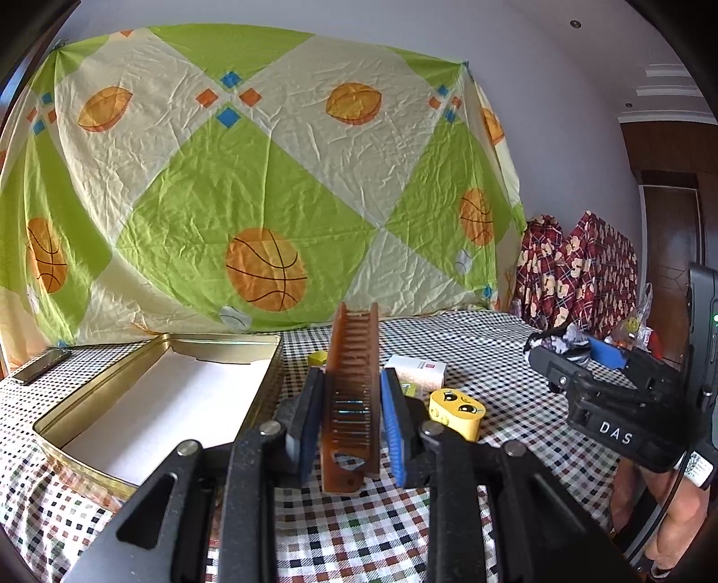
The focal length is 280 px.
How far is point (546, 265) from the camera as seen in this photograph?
0.732 m

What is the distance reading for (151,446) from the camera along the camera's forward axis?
17.3 centimetres

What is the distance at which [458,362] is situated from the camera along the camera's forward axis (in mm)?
397

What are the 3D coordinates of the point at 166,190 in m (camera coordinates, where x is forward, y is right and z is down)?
(0.381, -0.332, -0.209)

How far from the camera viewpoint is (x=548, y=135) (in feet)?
2.441

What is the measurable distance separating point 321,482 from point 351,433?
0.371 ft

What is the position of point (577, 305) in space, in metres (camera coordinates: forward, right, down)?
(0.695, 0.768, -0.005)

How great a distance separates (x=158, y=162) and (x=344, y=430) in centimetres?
53.9

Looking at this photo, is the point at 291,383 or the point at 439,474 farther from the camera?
the point at 291,383

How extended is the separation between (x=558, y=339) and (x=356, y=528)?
19.0cm

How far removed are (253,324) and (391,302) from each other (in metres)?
0.300

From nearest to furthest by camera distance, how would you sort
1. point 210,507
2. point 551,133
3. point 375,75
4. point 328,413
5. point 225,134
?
point 210,507 < point 328,413 < point 225,134 < point 375,75 < point 551,133

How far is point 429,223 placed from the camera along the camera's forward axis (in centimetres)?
60.8

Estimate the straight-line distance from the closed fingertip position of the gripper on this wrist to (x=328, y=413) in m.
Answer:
0.028

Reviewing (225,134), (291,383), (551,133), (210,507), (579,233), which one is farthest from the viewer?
(551,133)

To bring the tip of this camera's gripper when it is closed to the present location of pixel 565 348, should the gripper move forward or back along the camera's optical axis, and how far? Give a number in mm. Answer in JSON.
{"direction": "forward", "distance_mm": 21}

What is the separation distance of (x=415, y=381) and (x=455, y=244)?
453mm

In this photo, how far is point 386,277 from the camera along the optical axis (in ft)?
1.938

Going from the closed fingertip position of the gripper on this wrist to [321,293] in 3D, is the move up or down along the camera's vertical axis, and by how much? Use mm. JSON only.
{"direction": "up", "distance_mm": 60}

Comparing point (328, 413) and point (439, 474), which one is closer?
point (439, 474)

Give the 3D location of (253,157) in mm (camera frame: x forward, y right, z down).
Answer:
(435, -181, -279)

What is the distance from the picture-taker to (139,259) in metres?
0.395

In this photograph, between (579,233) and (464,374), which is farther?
(579,233)

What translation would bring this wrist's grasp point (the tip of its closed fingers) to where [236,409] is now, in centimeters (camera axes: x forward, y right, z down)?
(12.8, -12.1, 7.5)

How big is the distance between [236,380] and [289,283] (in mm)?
235

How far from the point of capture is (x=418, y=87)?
53.8 centimetres

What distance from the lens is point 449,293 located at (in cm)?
66.2
